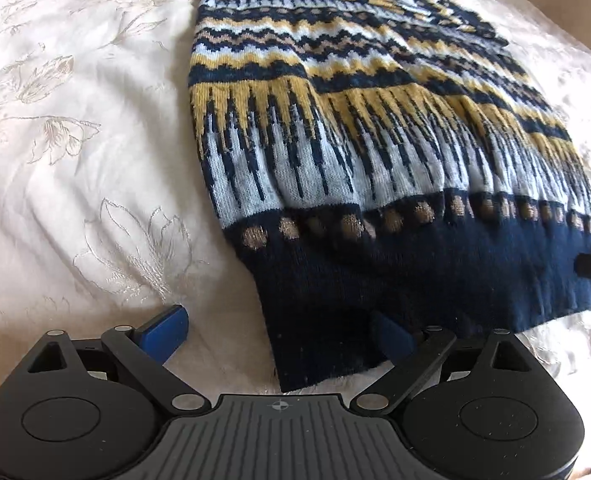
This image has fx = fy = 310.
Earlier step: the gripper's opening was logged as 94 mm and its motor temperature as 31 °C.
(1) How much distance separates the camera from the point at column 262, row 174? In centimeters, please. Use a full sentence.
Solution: The distance from the camera to the point at column 262, row 174 comes out to 15.2 cm.
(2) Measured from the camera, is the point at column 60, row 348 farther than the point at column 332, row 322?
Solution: No
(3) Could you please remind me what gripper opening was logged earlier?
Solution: 94 mm
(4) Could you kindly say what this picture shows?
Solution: A black gripper with blue pads is positioned at a patterned knitted item in navy, mustard and pale grey, which lies on a cream floral cloth.
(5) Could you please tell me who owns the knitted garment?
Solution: The photo can't show who owns it.
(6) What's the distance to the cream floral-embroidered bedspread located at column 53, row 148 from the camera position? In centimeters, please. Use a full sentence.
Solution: The picture puts the cream floral-embroidered bedspread located at column 53, row 148 at a depth of 12.7 cm.
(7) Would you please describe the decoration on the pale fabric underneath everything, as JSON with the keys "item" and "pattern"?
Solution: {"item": "pale fabric", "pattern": "floral"}
